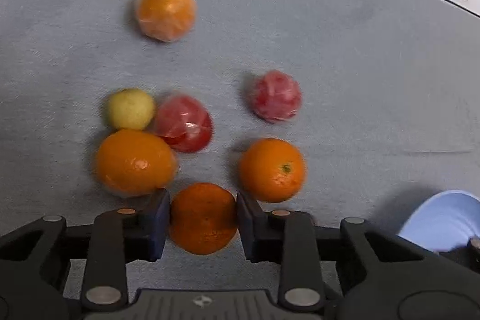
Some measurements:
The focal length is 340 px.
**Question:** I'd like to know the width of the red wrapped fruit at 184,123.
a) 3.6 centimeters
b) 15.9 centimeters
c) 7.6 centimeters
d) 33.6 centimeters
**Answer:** a

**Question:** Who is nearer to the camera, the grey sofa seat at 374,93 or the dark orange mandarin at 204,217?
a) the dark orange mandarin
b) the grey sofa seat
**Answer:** a

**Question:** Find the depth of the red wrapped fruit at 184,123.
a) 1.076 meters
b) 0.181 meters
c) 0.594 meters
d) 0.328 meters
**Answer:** b

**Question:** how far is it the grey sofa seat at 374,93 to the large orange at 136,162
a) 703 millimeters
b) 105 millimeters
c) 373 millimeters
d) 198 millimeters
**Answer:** d

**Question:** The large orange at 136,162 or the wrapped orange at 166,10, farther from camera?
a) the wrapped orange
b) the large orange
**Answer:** a

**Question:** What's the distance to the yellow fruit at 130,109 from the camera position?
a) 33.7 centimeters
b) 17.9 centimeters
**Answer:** b

